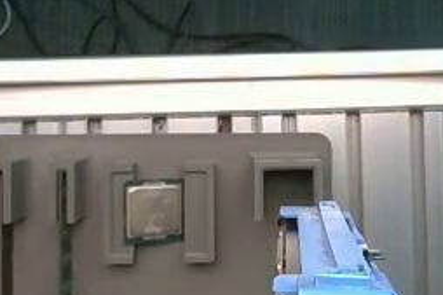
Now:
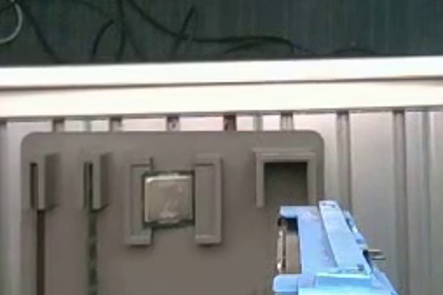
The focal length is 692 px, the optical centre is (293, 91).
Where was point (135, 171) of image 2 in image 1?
[116, 180]
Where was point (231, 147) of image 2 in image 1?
[225, 152]
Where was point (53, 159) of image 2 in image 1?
[21, 166]
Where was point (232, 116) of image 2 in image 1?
[227, 116]
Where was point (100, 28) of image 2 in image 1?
[92, 25]
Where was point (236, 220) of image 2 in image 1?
[231, 236]
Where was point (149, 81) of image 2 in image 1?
[132, 76]
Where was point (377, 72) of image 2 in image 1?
[392, 66]
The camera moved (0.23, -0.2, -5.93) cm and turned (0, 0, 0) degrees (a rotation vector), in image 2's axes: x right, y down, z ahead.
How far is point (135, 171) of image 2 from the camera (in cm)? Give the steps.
In image 1: (116, 180)
Lens distortion: small
With the camera's turn undone = (116, 180) rotated by (0, 0, 0) degrees = (116, 180)
Disparity in x = 116 − 135 = -19 px
Pixels from centre = 116 − 293 = -177 px
Depth = (focal length × move right − pixels from centre × move ahead) / disparity = (692 × 0.23 − (-177) × (-5.93)) / (-19) = (159.16 − 1049.61) / (-19) = -890.45 / (-19) = 46.9 cm
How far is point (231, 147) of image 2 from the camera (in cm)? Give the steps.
In image 1: (225, 152)
Lens distortion: small
With the camera's turn undone = (225, 152) rotated by (0, 0, 0) degrees = (225, 152)
Disparity in x = 225 − 231 = -6 px, too small to triangulate
Depth by eye ≈ 47.8 cm
